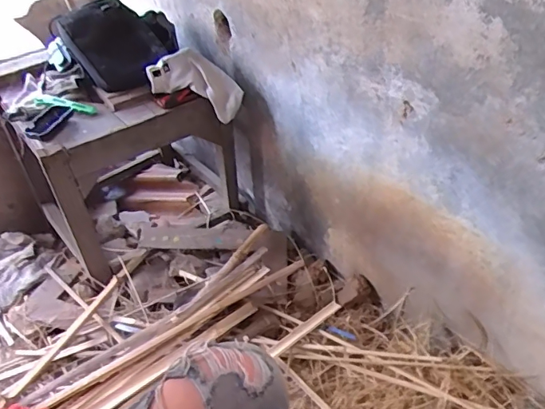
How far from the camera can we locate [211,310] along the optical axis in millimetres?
1058

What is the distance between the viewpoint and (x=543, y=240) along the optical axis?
0.704 m

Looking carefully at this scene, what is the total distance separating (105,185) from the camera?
154.2 centimetres

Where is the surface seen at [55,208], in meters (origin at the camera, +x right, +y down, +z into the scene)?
(-0.566, 0.009, 1.288)

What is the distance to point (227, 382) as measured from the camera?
0.434 m

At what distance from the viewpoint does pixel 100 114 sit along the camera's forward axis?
1.060 metres

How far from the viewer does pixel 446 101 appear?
722 mm

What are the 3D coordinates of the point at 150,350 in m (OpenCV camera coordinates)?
(-0.250, 0.299, 1.005)

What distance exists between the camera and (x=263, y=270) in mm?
1103

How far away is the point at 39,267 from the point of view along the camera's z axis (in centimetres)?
127.5

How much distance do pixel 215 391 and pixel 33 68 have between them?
107.1 cm

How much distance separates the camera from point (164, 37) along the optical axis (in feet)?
3.981

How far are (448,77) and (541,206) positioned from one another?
228 mm

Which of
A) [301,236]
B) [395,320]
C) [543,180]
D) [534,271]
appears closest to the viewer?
[543,180]

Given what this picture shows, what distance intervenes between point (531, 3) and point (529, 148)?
188mm

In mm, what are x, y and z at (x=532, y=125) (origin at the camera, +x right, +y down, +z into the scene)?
(346, -104, 634)

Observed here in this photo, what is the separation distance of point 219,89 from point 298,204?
13.16 inches

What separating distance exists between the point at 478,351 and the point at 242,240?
611 mm

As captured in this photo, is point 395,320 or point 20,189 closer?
point 395,320

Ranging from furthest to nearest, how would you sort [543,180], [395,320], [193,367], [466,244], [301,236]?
[301,236] → [395,320] → [466,244] → [543,180] → [193,367]

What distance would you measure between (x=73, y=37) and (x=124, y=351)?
2.427 feet

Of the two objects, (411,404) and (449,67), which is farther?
(411,404)
